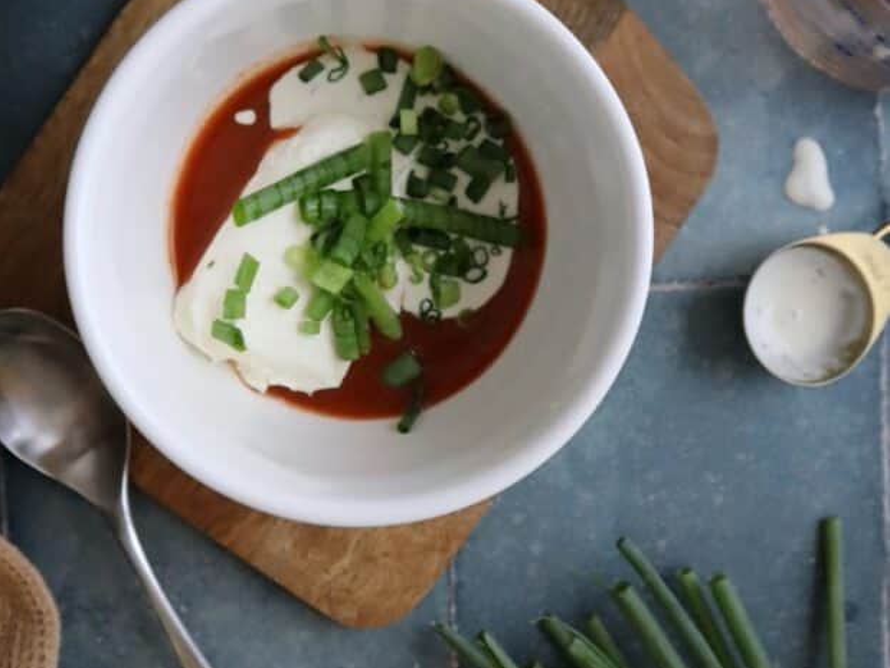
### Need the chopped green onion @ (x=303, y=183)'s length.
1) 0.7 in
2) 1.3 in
2) 1.3 in

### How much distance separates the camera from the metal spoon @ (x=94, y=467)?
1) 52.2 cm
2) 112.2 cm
1) 52.2 cm

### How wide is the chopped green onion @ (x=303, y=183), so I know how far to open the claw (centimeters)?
0.6 cm

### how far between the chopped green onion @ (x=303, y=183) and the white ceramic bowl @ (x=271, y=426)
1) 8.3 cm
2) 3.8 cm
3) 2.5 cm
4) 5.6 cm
4) 5.6 cm

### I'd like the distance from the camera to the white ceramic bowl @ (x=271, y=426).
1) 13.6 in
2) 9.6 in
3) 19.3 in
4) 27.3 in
3) 19.3 in

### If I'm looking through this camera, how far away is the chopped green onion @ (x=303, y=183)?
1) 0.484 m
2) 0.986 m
1) 0.484 m

